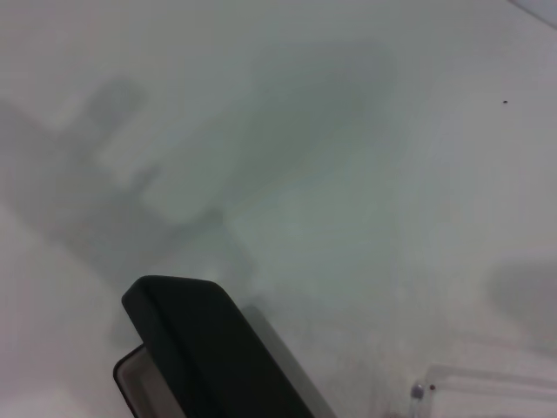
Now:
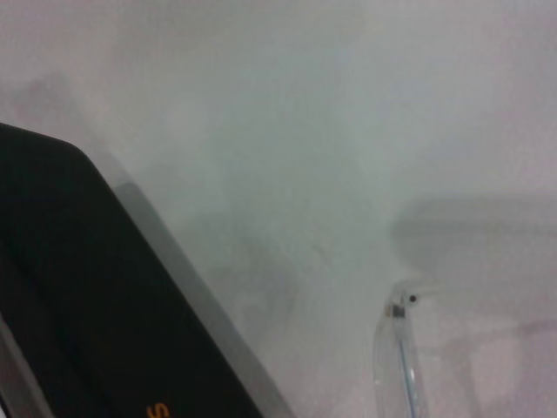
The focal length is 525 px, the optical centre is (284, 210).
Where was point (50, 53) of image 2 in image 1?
[198, 198]
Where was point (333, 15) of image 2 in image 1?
[411, 161]
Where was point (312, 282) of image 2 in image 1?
[404, 383]
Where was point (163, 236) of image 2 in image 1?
[285, 342]
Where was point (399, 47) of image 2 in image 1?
[466, 186]
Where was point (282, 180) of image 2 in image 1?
[376, 297]
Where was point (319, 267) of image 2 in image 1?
[410, 371]
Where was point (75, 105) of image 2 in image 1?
[217, 238]
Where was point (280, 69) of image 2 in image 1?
[371, 206]
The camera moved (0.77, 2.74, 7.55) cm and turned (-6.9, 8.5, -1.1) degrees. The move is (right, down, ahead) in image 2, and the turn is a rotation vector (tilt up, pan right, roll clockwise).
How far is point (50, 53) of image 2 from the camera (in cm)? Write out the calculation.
Match in image 1: (198, 198)
Lens distortion: small
With the camera's turn undone = (198, 198) rotated by (6.9, -8.5, 1.1) degrees = (115, 130)
Shift in y = 130 - 53 = 77 px
Pixels from centre = 130 - 210 = -80 px
Depth = (focal length · move down - pixels from centre · move ahead) / shift = (525 · 2.74 - (-80) · 7.55) / 77 = (1438.5 - (-604)) / 77 = 2042.5 / 77 = 26.5 cm
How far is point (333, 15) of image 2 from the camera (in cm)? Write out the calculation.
Match in image 1: (411, 161)
Lens distortion: small
With the camera's turn undone = (411, 161) rotated by (6.9, -8.5, 1.1) degrees = (334, 100)
Shift in y = 100 - 15 = 85 px
Pixels from centre = 100 - 210 = -110 px
Depth = (focal length · move down - pixels from centre · move ahead) / shift = (525 · 2.74 - (-110) · 7.55) / 85 = (1438.5 - (-830.5)) / 85 = 2269 / 85 = 26.7 cm
